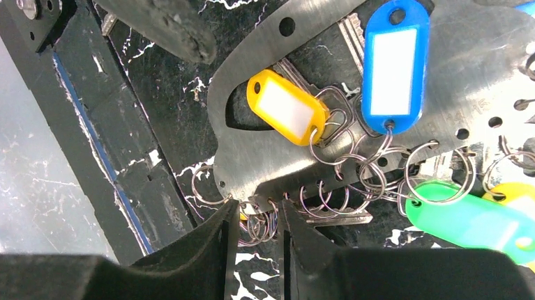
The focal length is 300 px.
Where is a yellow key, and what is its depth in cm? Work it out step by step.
Position in the image: (291, 111)
Edges: (273, 127), (298, 88)
Size in the image = √((298 − 273)² + (127 − 88)²) = 46 px
Real size ≈ 2.2 cm
Depth = focal length × real size ÷ size in the image = 300 × 2.2 ÷ 46 = 14.3 cm
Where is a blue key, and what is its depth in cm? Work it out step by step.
Position in the image: (398, 27)
Edges: (364, 65), (425, 68)
Size in the image = √((425 − 364)² + (68 − 65)²) = 61 px
Real size ≈ 2.1 cm
Depth = focal length × real size ÷ size in the image = 300 × 2.1 ÷ 61 = 10.3 cm
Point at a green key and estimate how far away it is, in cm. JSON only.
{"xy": [474, 223], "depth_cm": 11.4}
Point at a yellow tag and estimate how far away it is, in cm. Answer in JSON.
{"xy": [527, 200], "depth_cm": 10.8}
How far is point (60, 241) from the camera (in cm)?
34.5
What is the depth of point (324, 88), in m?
0.136
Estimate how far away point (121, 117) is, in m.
0.217
